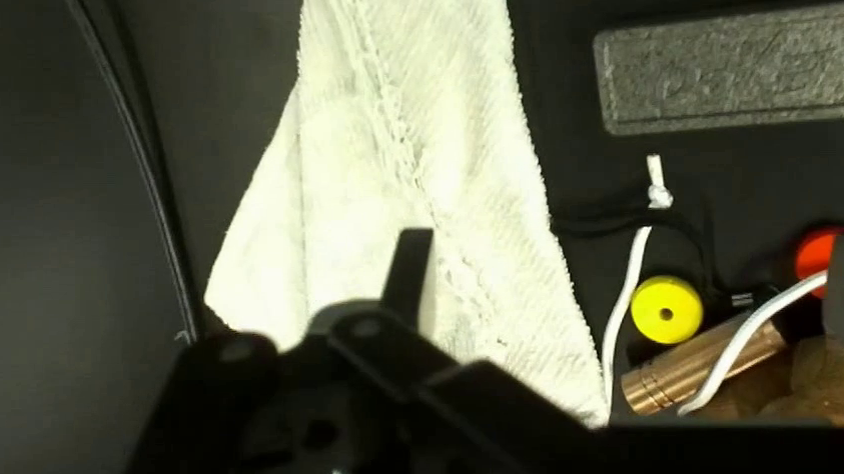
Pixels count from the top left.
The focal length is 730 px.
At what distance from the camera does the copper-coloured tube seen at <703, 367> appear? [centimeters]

About 37.9 cm from the camera.

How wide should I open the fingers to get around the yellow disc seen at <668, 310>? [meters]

0.038 m

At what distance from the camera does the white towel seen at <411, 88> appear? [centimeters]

It's roughly 36.9 cm from the lens.

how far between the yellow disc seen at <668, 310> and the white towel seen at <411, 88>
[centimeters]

roughly 17.7 cm

